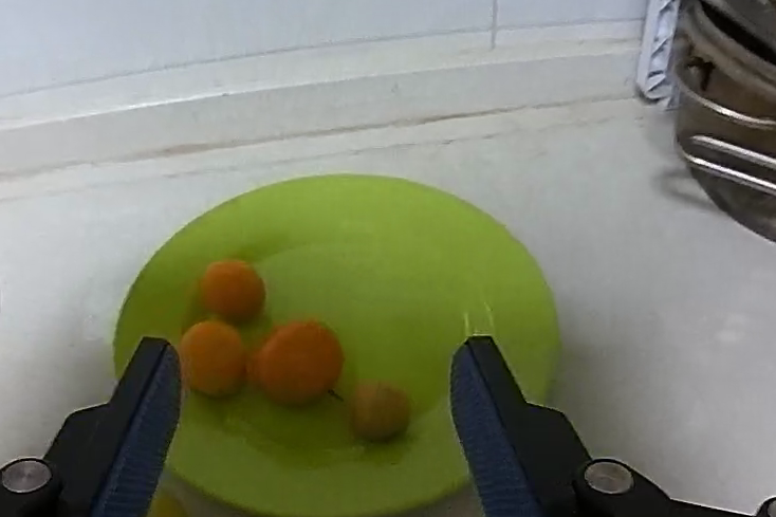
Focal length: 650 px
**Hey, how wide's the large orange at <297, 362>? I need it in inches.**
1.6 in

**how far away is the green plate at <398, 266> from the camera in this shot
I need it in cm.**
36.3 cm

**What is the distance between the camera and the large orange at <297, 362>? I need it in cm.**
28.0 cm

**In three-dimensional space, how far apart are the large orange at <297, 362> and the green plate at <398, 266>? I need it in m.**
0.104 m

